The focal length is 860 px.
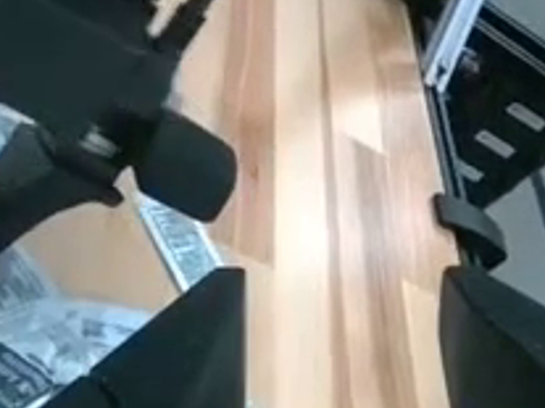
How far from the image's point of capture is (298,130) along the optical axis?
504mm

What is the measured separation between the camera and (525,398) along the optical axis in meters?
0.080

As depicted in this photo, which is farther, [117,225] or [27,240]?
[117,225]

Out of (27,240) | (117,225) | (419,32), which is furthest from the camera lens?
(419,32)

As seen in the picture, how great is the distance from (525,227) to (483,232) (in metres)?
2.009

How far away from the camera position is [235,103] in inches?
18.97

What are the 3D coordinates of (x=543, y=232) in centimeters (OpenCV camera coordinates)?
(80.2, 8.3, 252.7)

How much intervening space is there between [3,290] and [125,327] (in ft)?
0.165

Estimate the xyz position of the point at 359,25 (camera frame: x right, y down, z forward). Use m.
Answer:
(0.067, -0.137, 0.648)

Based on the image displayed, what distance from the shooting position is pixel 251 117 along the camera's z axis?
48.2 centimetres

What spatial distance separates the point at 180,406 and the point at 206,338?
14mm

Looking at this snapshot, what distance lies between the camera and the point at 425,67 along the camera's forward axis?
66.2 centimetres

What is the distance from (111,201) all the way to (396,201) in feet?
0.905

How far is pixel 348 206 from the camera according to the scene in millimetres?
490

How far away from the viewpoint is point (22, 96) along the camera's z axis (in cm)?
21.7

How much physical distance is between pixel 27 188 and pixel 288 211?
0.198m

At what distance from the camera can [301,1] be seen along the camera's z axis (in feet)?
1.997

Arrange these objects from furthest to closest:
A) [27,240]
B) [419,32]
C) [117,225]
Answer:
[419,32], [117,225], [27,240]

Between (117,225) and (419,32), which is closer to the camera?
(117,225)

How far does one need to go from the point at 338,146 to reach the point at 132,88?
310 millimetres

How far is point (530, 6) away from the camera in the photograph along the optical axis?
3.094 meters

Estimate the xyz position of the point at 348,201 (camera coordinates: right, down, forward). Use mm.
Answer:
(44, -2, 493)
